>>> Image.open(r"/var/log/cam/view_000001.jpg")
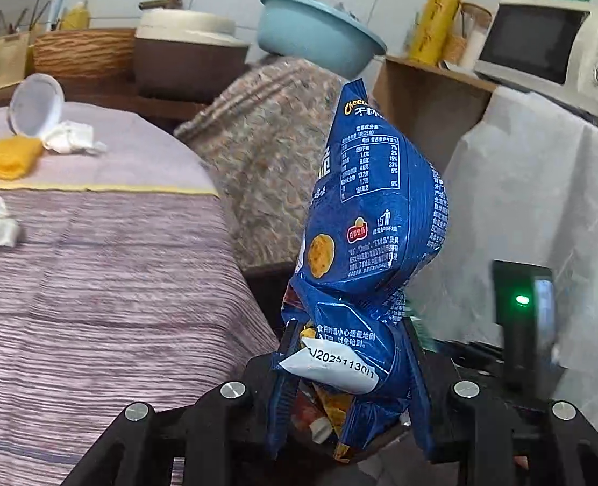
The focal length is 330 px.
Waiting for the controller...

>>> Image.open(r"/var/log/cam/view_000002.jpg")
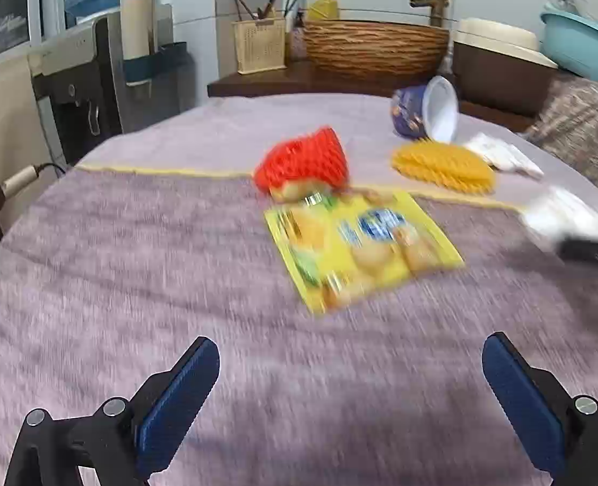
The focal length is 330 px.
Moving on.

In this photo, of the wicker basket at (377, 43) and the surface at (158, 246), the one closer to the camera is the surface at (158, 246).
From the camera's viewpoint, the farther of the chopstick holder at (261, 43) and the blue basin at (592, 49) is the chopstick holder.
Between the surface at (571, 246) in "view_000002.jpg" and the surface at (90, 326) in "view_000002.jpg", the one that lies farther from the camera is the surface at (90, 326) in "view_000002.jpg".
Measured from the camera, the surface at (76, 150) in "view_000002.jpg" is eighty-four centimetres away.
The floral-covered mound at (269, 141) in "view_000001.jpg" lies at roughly sixty-eight centimetres from the camera.
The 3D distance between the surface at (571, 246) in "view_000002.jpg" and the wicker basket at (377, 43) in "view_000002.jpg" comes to sixty-three centimetres.
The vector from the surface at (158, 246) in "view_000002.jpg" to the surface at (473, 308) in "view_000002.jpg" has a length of twenty-five centimetres.
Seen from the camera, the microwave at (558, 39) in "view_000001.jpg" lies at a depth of forty-one centimetres.
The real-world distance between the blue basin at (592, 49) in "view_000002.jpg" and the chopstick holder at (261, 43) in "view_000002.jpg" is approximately eighty-seven centimetres.
